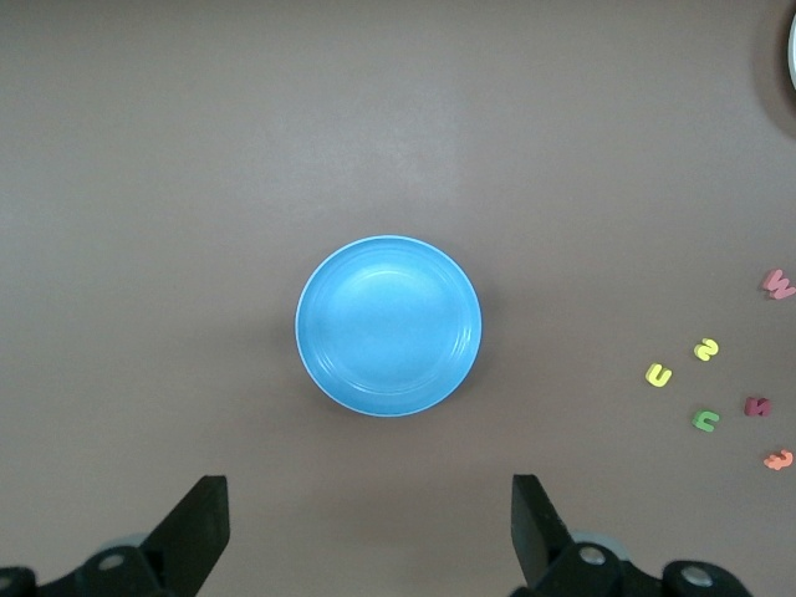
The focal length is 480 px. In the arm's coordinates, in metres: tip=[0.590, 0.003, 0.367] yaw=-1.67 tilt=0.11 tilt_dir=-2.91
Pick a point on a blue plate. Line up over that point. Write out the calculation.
Blue plate: at (388, 314)
Spot straight below the gripper: (380, 298)
Error right in the picture ≈ 0.008 m
Error up in the picture ≈ -0.018 m
Picture right, in the arm's axes = (cos(yaw), sin(yaw)) = (cos(-1.67), sin(-1.67)) = (-0.099, -0.995)
Picture up, in the arm's axes = (-sin(yaw), cos(yaw)) = (0.995, -0.099)
Move = error right × picture right + error up × picture up = 0.008 × (-0.099, -0.995) + (-0.018) × (0.995, -0.099) = (-0.019, -0.006) m
Target = tip + move = (0.590, 0.003) + (-0.019, -0.006) = (0.571, -0.003) m
Distance to move = √((-0.019)² + (-0.006)²) = 0.01992 m
Lined up before the move (within 0.02 m)? 0.01992 < 0.02, so yes
